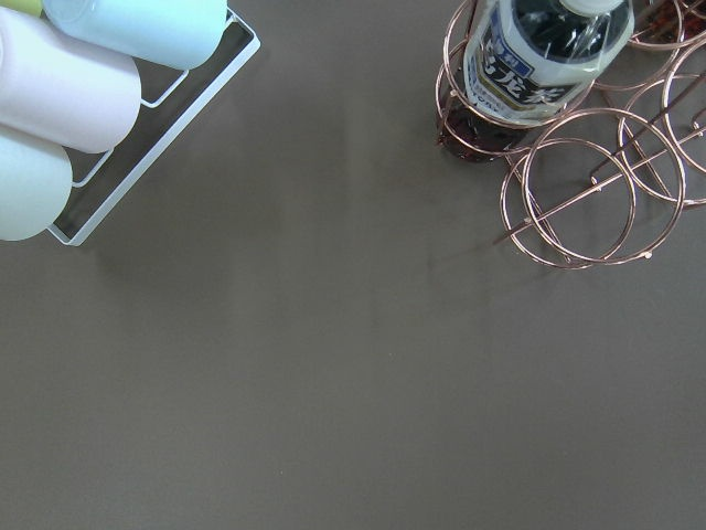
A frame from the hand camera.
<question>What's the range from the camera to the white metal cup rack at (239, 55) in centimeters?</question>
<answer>The distance between the lens and the white metal cup rack at (239, 55) is 41.6 cm.</answer>
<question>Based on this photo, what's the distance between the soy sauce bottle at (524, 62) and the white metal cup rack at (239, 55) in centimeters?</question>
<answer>As the crow flies, the soy sauce bottle at (524, 62) to the white metal cup rack at (239, 55) is 26.4 cm.</answer>
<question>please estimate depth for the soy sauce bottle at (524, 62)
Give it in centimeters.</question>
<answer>The estimated depth of the soy sauce bottle at (524, 62) from the camera is 23.0 cm.</answer>
